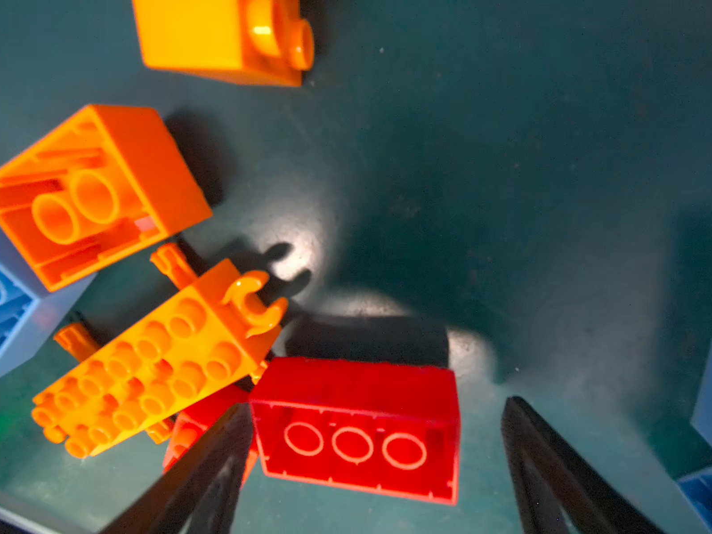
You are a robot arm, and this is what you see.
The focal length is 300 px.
The spot at (503, 208) nearer to the lens than the spot at (247, 45)?
1. No
2. Yes
Answer:
1
Is the long red brick at (353, 430) or is the spot at (501, 442) the farther one from the camera?
1. the long red brick at (353, 430)
2. the spot at (501, 442)
Answer:
2
How far back from the lens is the spot at (385, 28)?
1. 7.3 cm
2. 73.0 cm
3. 15.8 cm
4. 33.9 cm
Answer:
1
